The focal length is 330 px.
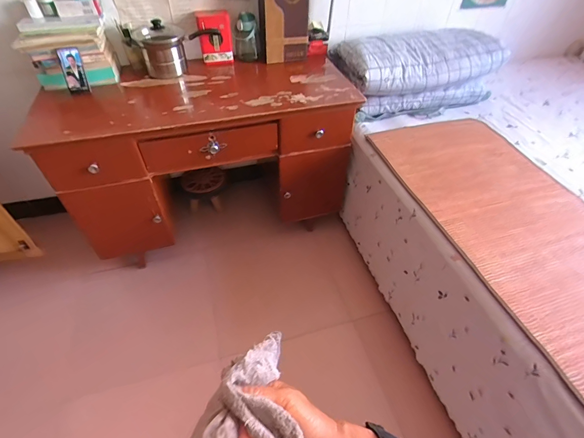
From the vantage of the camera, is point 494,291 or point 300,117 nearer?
point 494,291

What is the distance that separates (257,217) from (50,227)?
3.677 feet

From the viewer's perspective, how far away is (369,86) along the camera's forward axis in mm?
1390

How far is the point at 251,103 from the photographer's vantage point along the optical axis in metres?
1.246

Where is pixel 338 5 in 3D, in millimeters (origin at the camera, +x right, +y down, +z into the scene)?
(207, -956, 1461)

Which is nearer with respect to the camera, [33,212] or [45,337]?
[45,337]

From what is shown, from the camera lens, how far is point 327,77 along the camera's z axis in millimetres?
1527

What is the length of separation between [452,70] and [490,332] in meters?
1.066

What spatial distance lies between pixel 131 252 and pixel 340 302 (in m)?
1.001

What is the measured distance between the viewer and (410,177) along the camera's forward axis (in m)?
1.220

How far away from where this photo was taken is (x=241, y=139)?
4.229ft

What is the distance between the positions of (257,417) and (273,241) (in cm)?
150.6

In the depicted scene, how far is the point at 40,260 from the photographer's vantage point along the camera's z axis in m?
1.718

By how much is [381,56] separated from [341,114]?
0.331 metres

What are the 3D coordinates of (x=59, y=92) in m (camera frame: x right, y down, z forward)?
(-0.900, -0.492, 1.268)

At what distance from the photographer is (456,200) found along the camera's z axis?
1118 millimetres

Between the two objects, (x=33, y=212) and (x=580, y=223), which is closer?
(x=580, y=223)

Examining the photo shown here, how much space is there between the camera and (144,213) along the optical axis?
4.515ft

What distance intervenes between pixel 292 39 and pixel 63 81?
0.919 m

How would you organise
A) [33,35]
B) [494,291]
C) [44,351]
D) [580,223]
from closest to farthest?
[494,291] < [580,223] < [33,35] < [44,351]

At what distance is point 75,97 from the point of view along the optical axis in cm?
127.5

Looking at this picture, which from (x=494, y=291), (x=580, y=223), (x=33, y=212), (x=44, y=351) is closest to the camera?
(x=494, y=291)

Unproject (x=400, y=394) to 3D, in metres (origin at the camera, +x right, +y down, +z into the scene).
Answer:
(0.420, 0.683, 1.269)
